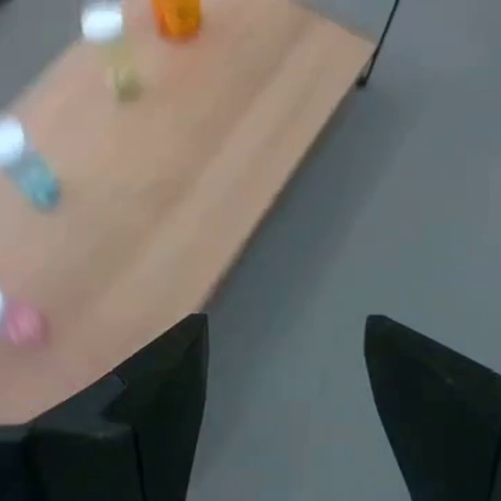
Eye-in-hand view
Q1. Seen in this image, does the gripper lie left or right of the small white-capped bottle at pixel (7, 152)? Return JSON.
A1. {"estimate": "right"}

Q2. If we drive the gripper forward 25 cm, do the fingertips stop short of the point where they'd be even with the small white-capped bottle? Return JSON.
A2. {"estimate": false}

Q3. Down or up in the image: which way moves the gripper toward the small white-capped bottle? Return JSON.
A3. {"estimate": "up"}

